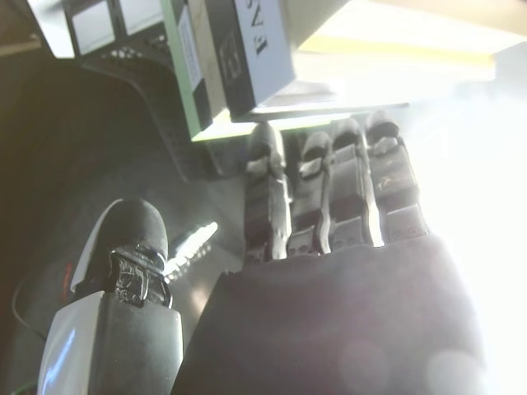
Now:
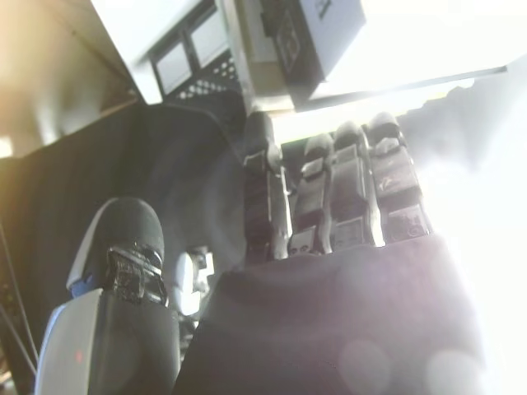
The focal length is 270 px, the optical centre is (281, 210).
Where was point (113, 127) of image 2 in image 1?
[4, 72]
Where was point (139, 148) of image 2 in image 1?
[39, 104]
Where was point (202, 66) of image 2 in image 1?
[128, 33]
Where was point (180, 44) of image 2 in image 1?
[104, 3]
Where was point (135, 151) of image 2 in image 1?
[33, 106]
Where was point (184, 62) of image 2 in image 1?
[107, 24]
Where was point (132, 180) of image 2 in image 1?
[27, 141]
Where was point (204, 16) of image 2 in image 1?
out of view
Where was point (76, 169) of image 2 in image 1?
out of view
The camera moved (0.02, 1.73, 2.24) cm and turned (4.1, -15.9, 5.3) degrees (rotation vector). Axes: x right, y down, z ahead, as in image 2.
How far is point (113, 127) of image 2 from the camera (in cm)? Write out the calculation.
Match in image 1: (4, 72)
Lens distortion: too large to triangulate
Depth ~ 84.7 cm
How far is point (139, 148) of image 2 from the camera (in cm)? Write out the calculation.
Match in image 1: (39, 104)
Lens distortion: small
Without the rotation = (39, 104) rotated by (-4.1, 15.9, -5.3) degrees = (147, 157)
Disparity in y = 157 - 148 = 9 px, too small to triangulate
Depth ~ 80.1 cm
